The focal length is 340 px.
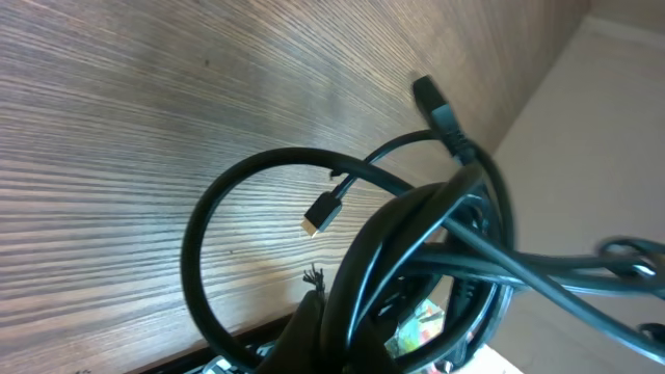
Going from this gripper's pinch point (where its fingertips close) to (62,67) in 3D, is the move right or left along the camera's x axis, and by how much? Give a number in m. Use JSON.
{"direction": "left", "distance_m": 0.128}

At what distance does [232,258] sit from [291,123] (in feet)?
0.484

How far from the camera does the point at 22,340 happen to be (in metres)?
0.223

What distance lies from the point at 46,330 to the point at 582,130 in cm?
95.5

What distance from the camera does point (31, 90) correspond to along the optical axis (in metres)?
0.156

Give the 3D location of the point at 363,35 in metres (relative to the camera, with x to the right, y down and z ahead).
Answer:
(0.026, -0.131, 0.290)

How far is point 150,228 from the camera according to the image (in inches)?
9.65

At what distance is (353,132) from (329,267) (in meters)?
0.241

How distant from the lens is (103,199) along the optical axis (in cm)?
20.9

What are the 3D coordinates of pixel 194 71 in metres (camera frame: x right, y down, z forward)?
(-0.085, -0.072, 0.205)

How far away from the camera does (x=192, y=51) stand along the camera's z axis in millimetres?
197

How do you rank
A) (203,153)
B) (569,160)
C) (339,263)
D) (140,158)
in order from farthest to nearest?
1. (569,160)
2. (339,263)
3. (203,153)
4. (140,158)

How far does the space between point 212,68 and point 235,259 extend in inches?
7.71

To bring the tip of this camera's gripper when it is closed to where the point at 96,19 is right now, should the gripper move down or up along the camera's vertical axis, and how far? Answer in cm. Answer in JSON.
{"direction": "up", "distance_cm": 11.4}

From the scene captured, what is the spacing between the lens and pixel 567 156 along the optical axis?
2.524ft

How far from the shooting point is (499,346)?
81.0cm

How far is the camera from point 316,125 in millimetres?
313

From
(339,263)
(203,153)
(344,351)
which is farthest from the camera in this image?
(339,263)

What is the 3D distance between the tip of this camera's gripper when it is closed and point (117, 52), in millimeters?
169

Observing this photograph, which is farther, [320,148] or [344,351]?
[320,148]

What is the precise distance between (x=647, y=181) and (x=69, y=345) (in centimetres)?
96.5

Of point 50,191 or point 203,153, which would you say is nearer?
point 50,191

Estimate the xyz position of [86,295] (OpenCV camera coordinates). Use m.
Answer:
(-0.176, 0.077, 0.238)

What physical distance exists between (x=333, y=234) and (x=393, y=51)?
0.801 feet

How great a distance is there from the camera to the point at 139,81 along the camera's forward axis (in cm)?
18.6

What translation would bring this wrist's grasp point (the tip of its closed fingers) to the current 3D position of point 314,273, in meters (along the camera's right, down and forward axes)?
(-0.026, 0.090, 0.393)

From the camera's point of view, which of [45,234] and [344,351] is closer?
[344,351]
